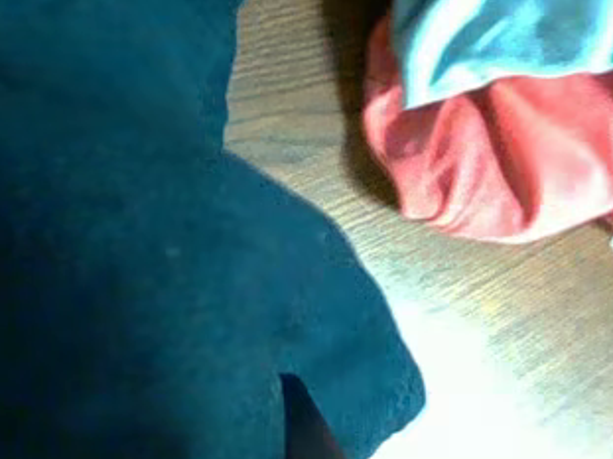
Is pixel (x=537, y=164) more distant from the camera than 6 inches? Return a boolean.
true

Is pixel (x=487, y=50) more distant from the camera than 5.2 inches? Return a boolean.
true

Is pixel (x=460, y=310) more distant from the camera than 7 inches? Return a boolean.
true

Is pixel (x=334, y=192) more distant from the camera than 4 inches? Return a boolean.
true

Is pixel (x=458, y=257) more distant from the camera than 5 inches? Return a boolean.
true

Is pixel (x=314, y=93) more distant from the camera than 20 inches? Return a boolean.
false

